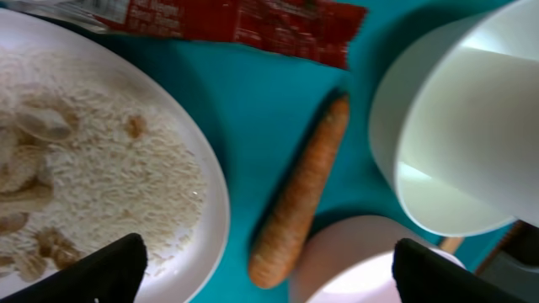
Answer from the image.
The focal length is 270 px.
(1) What is the forward (approach-axis) distance from the jaw tips to the red wrapper @ (306, 29)?
Solution: 0.044 meters ahead.
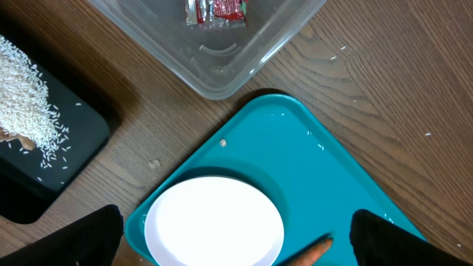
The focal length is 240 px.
(2) What is the forward (approach-axis) distance from the jaw tips to the black tray @ (28, 193)?
Solution: 0.173 meters ahead.
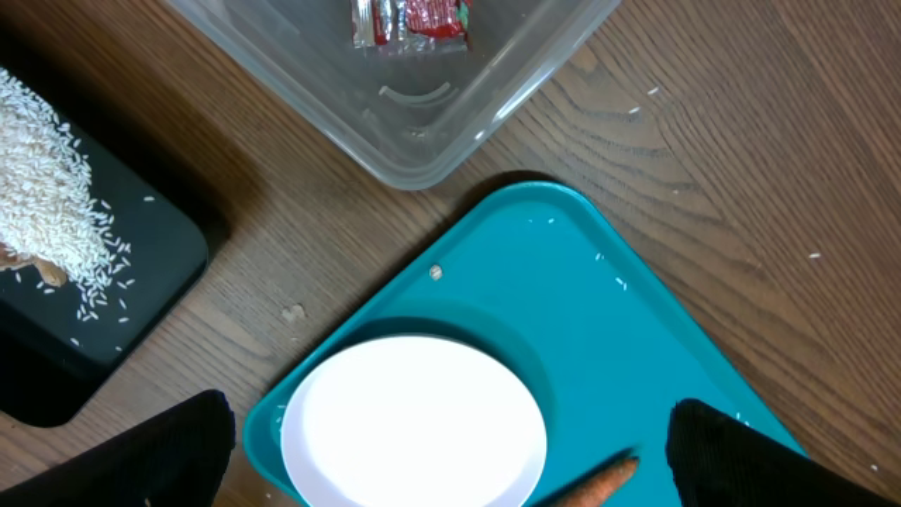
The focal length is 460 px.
(3) What is the forward (approach-axis) distance from the jaw tips to the black tray @ (54, 371)?
Solution: 0.172 meters ahead.
